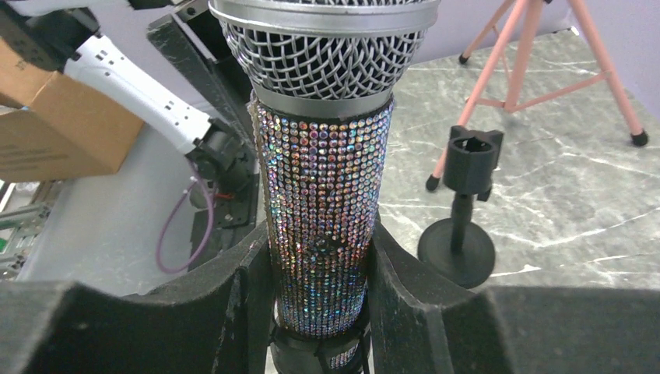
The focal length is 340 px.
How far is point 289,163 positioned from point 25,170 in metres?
1.007

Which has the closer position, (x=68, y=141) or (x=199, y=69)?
(x=199, y=69)

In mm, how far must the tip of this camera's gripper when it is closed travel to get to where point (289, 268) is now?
42

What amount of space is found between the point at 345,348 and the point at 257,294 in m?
0.048

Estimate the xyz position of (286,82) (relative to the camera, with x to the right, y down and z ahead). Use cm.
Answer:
(-1.1, -2.2, 7.3)

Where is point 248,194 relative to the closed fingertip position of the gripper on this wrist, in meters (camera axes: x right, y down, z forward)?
(-0.161, -0.001, 0.497)

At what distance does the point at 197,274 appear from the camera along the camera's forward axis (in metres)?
0.087

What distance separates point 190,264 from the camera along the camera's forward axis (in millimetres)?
591

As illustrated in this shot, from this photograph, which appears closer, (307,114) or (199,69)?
(307,114)

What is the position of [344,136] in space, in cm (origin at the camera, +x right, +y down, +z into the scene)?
(0.2, -1.2, 8.2)

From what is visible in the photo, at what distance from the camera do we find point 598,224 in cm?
48.4

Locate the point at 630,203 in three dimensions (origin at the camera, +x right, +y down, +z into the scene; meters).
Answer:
(0.432, 0.027, 0.491)

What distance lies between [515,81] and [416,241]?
0.306 metres

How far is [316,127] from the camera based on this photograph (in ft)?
0.261

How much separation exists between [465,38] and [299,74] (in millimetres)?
829

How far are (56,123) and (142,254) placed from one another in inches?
11.96

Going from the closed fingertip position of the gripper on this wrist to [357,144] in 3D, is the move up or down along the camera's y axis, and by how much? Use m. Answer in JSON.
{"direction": "up", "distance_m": 0.029}

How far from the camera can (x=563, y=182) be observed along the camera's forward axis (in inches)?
20.99

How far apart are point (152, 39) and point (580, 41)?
824mm

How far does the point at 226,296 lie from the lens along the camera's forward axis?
0.245 ft

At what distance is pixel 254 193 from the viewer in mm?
653

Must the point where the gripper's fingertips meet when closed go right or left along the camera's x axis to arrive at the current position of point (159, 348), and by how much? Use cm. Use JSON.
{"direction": "left", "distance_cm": 2.2}

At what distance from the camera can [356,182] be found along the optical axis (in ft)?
0.299

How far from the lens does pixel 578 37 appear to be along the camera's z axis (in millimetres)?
713

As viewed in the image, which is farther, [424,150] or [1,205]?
[1,205]

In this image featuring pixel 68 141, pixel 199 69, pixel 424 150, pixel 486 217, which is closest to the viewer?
pixel 199 69

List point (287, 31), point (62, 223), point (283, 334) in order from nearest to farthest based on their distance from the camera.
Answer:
point (287, 31) < point (283, 334) < point (62, 223)
